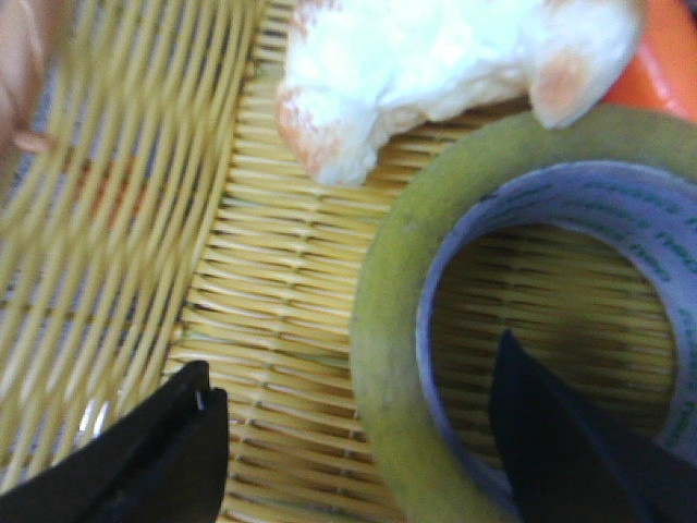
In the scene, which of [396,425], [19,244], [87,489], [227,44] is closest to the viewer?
[87,489]

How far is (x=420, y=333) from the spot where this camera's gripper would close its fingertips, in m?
0.019

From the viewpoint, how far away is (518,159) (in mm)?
127

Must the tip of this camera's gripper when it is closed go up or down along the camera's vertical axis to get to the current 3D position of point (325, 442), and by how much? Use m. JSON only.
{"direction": "down", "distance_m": 0.026}

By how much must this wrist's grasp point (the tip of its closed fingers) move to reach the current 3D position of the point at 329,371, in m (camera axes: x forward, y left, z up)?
(0.051, 0.008, -0.006)

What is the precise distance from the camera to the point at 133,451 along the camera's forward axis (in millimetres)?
79

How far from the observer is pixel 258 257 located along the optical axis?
0.177m

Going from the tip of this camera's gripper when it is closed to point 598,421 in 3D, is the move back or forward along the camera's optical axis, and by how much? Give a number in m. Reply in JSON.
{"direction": "back", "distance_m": 0.033}

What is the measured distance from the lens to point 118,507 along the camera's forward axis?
0.230ft

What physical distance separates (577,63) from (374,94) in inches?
1.98

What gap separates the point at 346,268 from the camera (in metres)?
0.174

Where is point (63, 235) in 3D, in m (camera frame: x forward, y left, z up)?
(0.147, 0.076, 0.004)

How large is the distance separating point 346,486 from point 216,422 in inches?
2.53

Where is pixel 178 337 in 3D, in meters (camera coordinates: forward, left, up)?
(0.172, 0.053, -0.028)

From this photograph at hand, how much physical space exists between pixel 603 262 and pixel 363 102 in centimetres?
8.9

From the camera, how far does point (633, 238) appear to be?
15.4cm

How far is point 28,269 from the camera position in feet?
0.460

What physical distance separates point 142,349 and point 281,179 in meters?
0.070

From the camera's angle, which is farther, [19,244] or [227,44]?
[227,44]

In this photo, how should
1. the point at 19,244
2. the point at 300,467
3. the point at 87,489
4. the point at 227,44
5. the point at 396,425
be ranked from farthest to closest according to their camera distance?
1. the point at 227,44
2. the point at 300,467
3. the point at 19,244
4. the point at 396,425
5. the point at 87,489

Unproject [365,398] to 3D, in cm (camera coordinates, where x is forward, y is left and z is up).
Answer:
(11.7, -0.4, -3.3)

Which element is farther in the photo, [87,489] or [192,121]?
[192,121]

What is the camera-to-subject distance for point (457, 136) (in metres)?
0.178

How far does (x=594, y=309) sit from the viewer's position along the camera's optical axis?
0.164 m

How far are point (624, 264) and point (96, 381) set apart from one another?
0.161 m

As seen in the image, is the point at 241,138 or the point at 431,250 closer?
the point at 431,250

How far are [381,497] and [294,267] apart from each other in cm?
7.4
